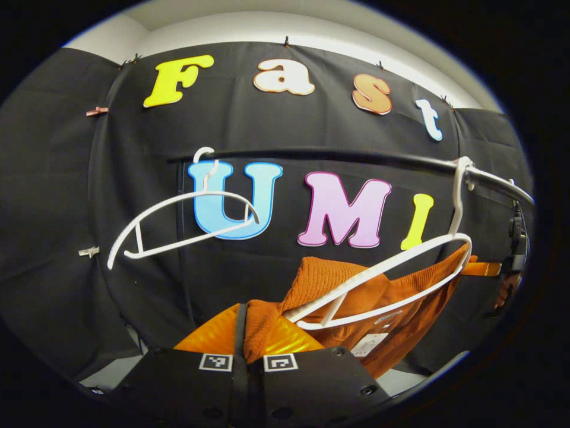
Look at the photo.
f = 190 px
From the camera's viewpoint, the closer of the rail at (344, 158) and the point at (217, 283) is the rail at (344, 158).
The straight-line distance between the point at (269, 361) and the rail at (344, 158) is 208 mm.
The estimated depth of the point at (306, 222) from the camera is 686 mm.
Relative to the camera, the point at (171, 341) sits at a depth of 735 mm.
Behind the point at (269, 361), at a greater camera distance, sits the point at (225, 175), by 558 mm.
The distance between the camera and the point at (124, 305) comes out to 639 mm.
The direct distance between the point at (171, 341) and the point at (185, 345) works out to 1198 mm.
